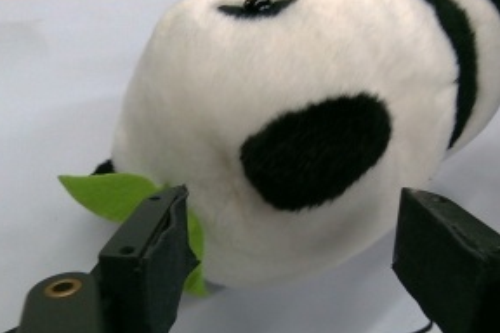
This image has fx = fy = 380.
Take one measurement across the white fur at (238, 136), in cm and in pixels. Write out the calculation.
True size ≈ 12.8 cm
Endpoints: (115, 136), (448, 136)
Size in pixels = 448 − 115 = 333 px
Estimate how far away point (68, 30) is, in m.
0.276
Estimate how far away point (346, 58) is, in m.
0.121
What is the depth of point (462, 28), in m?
0.140
